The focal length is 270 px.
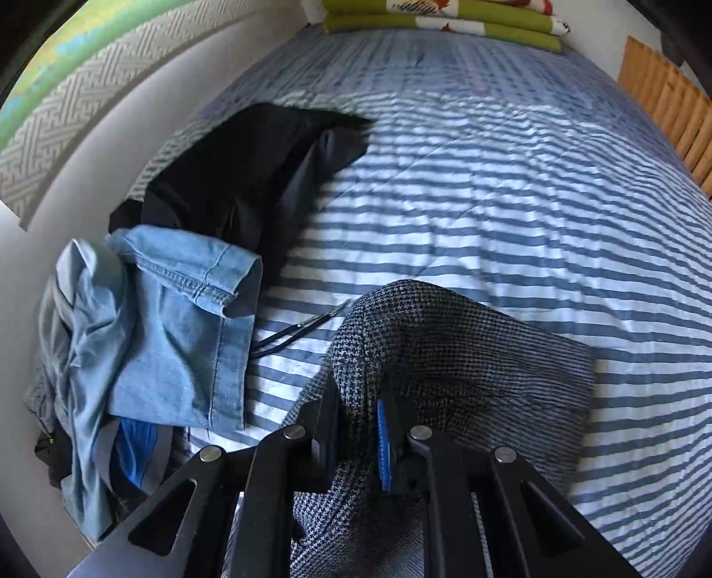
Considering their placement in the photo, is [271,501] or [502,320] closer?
[271,501]

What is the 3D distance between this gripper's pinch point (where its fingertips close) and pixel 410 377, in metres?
0.033

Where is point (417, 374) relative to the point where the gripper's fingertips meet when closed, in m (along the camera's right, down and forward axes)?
(0.033, 0.003, 0.018)

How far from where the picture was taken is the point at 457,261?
8.73 inches

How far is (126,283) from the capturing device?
0.707 ft

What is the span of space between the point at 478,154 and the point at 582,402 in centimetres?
28.3

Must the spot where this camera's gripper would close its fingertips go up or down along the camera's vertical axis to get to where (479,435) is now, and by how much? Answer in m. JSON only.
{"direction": "down", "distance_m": 0.047}

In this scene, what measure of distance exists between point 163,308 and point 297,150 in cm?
21.7

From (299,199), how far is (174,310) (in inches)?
6.53

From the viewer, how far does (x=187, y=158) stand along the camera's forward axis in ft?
0.732

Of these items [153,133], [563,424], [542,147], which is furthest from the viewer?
[153,133]

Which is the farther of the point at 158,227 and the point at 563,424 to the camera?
the point at 158,227

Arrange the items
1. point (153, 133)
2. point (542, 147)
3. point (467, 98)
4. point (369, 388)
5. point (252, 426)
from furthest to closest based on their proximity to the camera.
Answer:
point (153, 133)
point (467, 98)
point (542, 147)
point (252, 426)
point (369, 388)

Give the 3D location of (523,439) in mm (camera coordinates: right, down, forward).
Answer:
(106, 88, 136)

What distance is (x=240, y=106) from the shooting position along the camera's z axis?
47.0 cm

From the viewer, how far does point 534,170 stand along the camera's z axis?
0.247m

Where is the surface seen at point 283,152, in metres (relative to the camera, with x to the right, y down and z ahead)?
(-0.081, -0.165, 0.260)

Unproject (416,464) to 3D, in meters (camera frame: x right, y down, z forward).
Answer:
(0.017, 0.047, 0.068)

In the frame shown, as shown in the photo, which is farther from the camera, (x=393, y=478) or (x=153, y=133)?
(x=153, y=133)

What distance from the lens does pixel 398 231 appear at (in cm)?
24.1

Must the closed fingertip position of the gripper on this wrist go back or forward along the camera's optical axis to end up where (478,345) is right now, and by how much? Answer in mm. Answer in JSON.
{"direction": "forward", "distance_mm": 26}

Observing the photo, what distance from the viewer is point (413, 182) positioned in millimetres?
268

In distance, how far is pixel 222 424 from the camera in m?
0.190

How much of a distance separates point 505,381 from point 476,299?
0.076 meters

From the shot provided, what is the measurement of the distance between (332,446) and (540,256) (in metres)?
0.240

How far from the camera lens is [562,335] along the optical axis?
0.174 meters

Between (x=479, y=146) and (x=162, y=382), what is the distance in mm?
432
